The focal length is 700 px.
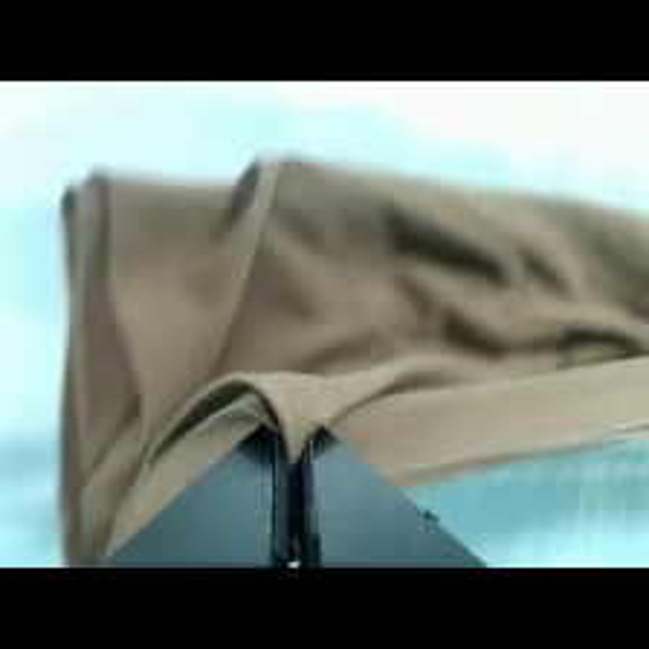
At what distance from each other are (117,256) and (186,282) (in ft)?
0.097

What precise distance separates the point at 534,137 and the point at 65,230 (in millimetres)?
297

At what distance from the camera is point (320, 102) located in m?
0.326

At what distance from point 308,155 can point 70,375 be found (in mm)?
148

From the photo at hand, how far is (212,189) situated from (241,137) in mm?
30

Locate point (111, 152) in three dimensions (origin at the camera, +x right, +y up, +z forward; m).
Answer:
(-0.073, 0.071, 0.267)

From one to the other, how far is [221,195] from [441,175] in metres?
0.142

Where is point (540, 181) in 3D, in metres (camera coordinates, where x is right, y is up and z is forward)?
(0.148, 0.096, 0.431)

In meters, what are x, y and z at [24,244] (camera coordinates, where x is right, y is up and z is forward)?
(-0.099, 0.033, 0.249)

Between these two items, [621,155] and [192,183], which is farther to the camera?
[621,155]

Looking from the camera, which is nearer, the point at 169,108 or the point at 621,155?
the point at 169,108

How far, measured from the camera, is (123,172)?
0.271 meters

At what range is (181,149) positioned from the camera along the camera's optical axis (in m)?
0.284

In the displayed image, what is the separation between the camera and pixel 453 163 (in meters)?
0.383

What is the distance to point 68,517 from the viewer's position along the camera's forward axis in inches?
10.16

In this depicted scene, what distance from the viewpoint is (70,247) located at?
0.259m

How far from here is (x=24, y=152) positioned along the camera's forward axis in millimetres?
248

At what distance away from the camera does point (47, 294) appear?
255mm

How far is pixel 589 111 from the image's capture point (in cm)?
45.9

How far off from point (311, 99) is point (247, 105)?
0.036 meters
